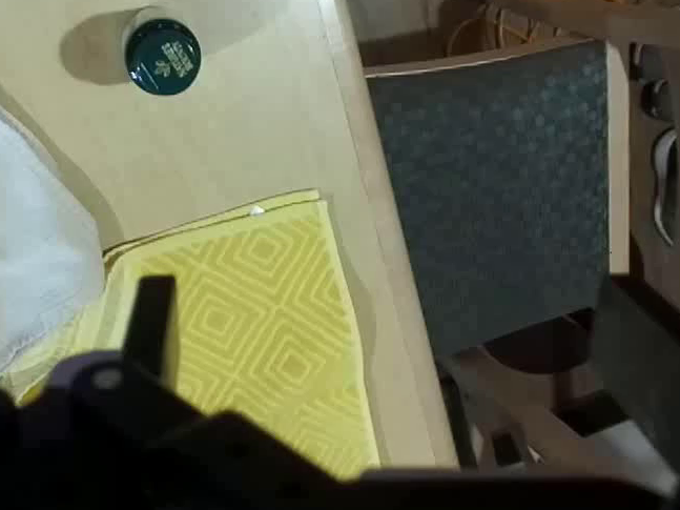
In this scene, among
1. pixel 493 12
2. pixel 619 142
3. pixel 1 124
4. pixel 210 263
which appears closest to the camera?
pixel 1 124

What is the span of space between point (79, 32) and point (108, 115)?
64 mm

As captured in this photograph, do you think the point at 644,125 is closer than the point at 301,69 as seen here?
No

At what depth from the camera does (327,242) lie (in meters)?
0.655

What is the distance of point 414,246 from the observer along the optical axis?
40.87 inches

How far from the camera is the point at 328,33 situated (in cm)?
59.4

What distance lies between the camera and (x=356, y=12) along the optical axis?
1.394m

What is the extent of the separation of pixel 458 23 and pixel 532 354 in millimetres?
755

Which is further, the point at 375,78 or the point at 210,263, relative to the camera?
the point at 375,78

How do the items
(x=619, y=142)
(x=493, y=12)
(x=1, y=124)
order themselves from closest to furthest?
(x=1, y=124), (x=619, y=142), (x=493, y=12)

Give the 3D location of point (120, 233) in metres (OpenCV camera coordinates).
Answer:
(-0.178, -0.017, 0.607)

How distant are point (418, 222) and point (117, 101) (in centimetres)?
53.8

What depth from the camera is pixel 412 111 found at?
0.967m

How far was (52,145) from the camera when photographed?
563mm

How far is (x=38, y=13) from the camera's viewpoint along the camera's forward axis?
524mm

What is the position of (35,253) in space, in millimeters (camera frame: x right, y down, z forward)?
(-237, -1, 576)

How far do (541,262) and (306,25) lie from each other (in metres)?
0.638

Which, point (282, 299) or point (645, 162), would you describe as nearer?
point (282, 299)

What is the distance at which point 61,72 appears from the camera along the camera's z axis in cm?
54.4

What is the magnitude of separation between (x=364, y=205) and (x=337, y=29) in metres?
0.149

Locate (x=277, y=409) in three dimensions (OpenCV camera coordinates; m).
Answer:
(-0.058, 0.140, 0.703)

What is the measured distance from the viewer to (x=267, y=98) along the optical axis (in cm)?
60.0

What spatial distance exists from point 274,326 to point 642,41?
24.69 inches
